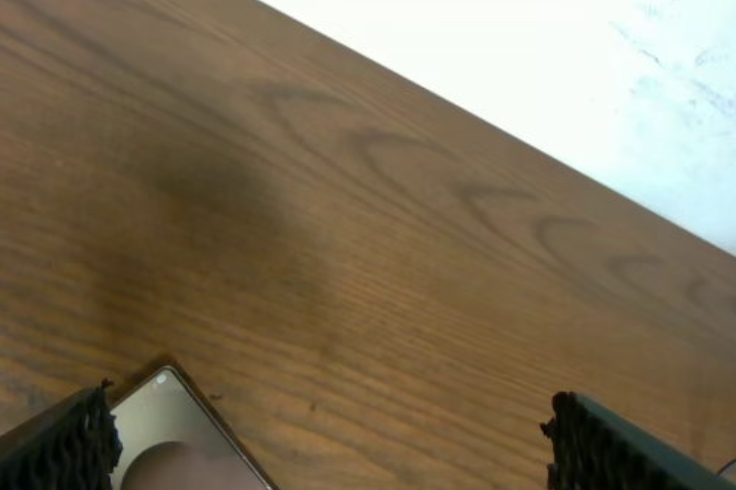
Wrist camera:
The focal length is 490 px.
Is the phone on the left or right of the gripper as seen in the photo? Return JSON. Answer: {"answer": "left"}
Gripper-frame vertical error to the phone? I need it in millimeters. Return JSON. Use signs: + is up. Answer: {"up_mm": -153}
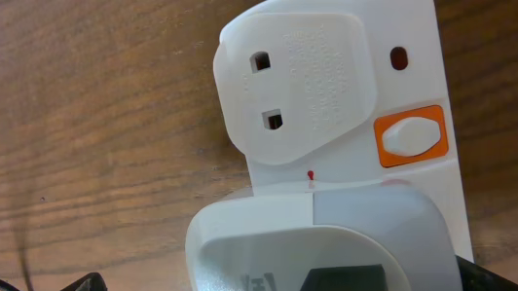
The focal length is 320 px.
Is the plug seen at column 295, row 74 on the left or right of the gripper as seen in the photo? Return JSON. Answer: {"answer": "right"}
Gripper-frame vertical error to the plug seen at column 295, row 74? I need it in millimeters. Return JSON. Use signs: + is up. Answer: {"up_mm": 58}
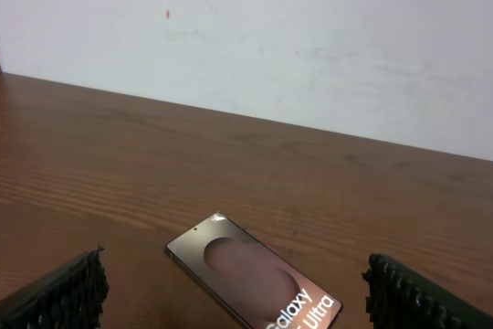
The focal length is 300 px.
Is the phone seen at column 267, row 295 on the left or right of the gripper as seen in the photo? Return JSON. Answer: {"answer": "right"}
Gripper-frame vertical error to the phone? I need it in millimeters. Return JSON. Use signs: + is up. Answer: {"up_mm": -158}
